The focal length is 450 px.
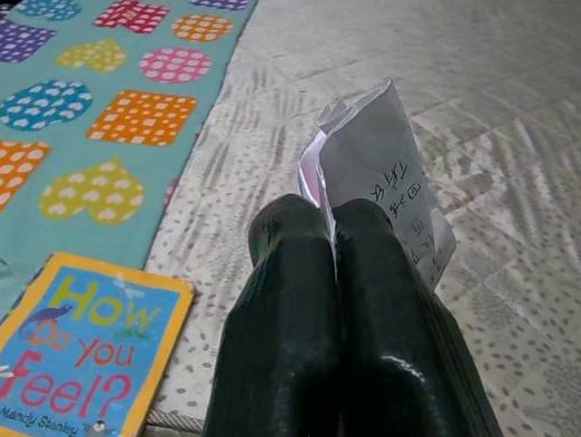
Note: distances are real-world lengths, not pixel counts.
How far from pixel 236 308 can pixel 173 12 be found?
1.012 meters

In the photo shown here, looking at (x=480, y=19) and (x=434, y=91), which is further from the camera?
(x=480, y=19)

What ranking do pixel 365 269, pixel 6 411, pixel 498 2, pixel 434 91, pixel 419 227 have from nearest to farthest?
pixel 365 269 < pixel 419 227 < pixel 6 411 < pixel 434 91 < pixel 498 2

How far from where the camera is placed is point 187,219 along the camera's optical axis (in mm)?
557

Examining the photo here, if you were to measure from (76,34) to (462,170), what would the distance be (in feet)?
2.447

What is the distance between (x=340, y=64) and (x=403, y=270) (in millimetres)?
844

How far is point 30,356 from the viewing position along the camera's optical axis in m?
0.412

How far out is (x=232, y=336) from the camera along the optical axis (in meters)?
0.067

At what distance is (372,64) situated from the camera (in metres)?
0.869

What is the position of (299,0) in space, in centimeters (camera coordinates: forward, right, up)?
(105.3, 2.1, 51.6)

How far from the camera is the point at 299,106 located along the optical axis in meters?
0.746

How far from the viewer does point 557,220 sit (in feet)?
2.003

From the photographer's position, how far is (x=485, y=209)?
0.613 m

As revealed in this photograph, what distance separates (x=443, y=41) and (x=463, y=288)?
25.61 inches

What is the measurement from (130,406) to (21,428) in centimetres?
8.4

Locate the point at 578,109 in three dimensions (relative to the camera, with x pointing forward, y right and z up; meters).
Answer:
(0.816, 0.521, 0.196)

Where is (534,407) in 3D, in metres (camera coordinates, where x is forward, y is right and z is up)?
(0.431, 0.227, -0.175)

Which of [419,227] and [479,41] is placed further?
[479,41]

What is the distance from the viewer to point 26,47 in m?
0.805

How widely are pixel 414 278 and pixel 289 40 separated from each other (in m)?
0.916

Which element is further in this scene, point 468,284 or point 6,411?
point 468,284

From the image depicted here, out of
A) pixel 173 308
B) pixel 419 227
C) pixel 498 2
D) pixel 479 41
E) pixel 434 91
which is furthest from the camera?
pixel 498 2

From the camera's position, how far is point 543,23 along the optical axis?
1.084 meters
